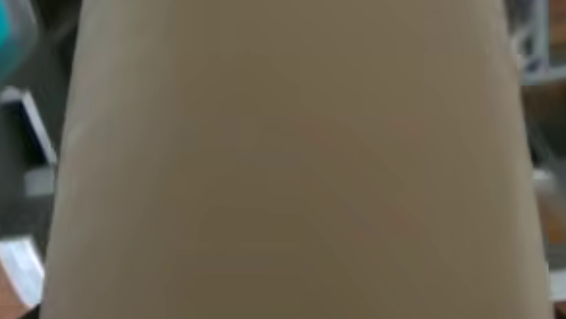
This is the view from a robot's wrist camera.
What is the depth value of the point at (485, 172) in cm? 7.0 centimeters.
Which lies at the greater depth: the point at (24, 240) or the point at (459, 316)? The point at (24, 240).
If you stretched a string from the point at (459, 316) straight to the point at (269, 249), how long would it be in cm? 2.0 centimeters.
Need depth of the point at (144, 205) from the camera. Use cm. 6.8 centimeters.
